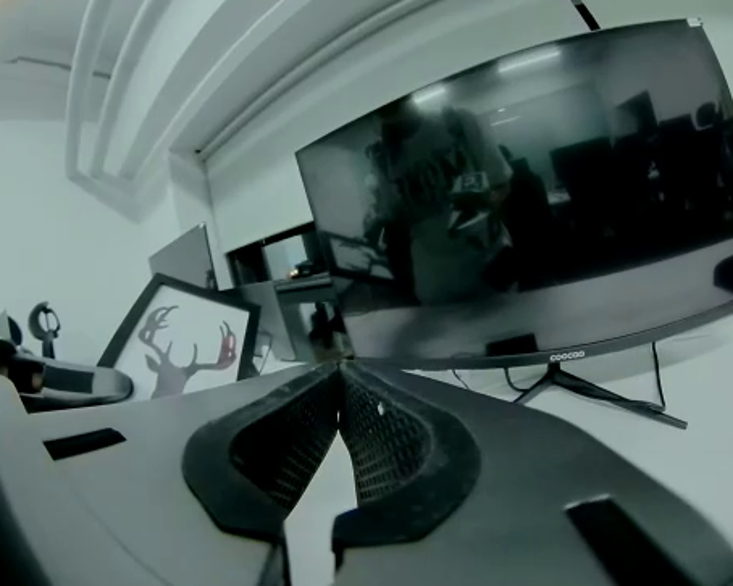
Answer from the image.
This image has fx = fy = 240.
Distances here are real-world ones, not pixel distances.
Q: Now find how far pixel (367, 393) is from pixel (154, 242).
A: That's roughly 172.6 cm.
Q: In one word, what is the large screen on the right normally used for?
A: Viewing
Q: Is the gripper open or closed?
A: Closed, with fingertips together
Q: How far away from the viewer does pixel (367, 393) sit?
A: Around 9.3 cm.
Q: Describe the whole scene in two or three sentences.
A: A gripper with dark, textured fingers points toward a white surface in an indoor room. A large dark monitor on a stand is on the right, reflecting the room and ceiling lights, and a black-framed picture of a deer's head with antlers is on the left. The walls are pale, and pipes run along near the ceiling.
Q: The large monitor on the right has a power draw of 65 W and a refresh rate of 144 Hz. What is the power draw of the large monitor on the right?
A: The large monitor's power draw is 65 W.
